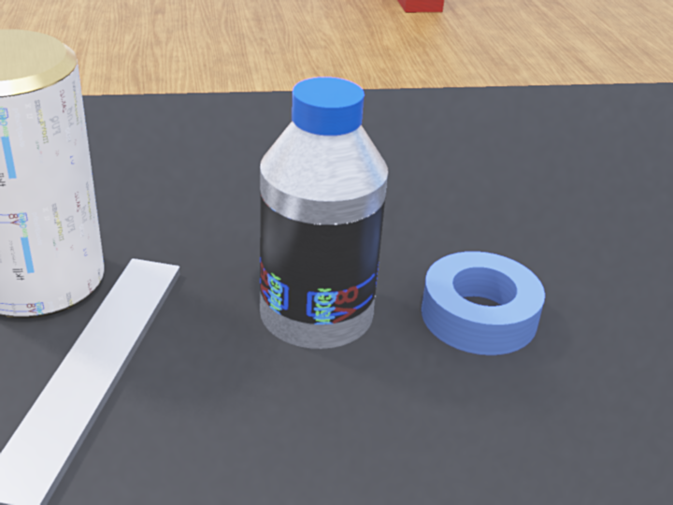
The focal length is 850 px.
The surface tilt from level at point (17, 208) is 90°.
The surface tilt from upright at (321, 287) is 0°.
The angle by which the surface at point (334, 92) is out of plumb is 90°.
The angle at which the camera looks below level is 35°.
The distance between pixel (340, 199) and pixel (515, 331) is 111 mm.
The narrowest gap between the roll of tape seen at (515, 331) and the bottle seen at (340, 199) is 25 mm.
